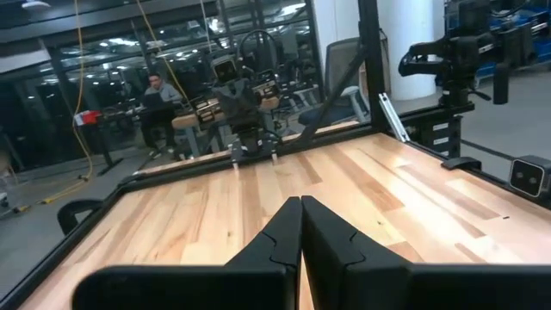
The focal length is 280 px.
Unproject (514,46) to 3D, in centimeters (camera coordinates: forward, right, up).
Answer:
(60.9, 52.4, 24.5)

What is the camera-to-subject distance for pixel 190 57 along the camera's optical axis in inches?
160.35

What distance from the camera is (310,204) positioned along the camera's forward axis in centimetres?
9.6

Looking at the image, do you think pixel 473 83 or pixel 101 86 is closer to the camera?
pixel 473 83

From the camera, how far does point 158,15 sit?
13.056 feet

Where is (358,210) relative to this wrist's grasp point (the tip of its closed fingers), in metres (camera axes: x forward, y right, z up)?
(0.335, 0.120, -0.065)

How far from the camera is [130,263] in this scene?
437 millimetres

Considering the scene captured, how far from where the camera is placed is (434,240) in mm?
346

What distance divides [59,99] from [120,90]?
0.928 metres

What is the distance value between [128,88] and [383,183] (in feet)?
14.776

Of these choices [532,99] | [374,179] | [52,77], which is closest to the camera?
[374,179]

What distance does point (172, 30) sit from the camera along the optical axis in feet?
13.253

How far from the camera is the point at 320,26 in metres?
3.856

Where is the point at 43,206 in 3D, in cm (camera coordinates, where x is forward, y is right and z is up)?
(333.8, -283.3, -58.7)

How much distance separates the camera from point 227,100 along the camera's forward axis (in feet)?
1.846

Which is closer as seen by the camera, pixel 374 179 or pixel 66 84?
pixel 374 179

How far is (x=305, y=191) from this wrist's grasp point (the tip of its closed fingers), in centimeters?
44.0

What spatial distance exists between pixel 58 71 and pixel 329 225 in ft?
17.345

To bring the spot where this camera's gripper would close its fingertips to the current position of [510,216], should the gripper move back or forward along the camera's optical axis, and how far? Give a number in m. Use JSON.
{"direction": "forward", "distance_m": 0.249}

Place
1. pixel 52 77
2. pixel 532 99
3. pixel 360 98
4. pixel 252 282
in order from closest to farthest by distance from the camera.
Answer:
pixel 252 282 < pixel 360 98 < pixel 532 99 < pixel 52 77

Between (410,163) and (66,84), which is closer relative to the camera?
(410,163)

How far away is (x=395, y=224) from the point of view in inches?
15.48

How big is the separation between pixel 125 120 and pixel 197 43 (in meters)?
1.572

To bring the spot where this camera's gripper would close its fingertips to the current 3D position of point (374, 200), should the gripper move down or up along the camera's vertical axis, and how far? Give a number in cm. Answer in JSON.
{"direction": "down", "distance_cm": 5.1}

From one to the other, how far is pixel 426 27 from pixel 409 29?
20.5 cm

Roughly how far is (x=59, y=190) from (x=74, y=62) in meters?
1.886

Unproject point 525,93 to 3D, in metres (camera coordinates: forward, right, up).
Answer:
(3.566, 3.214, 0.833)
